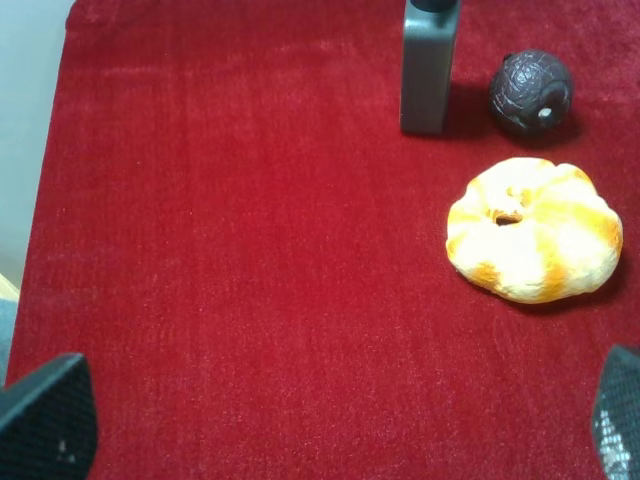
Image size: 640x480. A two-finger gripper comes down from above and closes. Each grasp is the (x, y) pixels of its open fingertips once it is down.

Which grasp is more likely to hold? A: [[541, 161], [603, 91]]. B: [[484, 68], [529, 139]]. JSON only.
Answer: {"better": "B", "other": "misses"}

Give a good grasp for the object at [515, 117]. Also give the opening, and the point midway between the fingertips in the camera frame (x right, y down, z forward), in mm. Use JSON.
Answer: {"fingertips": [[485, 76], [575, 122]], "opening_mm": 75, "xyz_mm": [154, -101, 450]}

